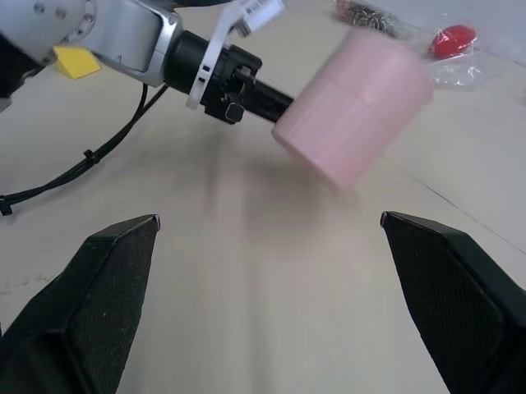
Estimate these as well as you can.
* **the mug near (352, 107) grasp width:** 9.3 cm
* **the mug near (352, 107) camera depth:** 20.8 cm
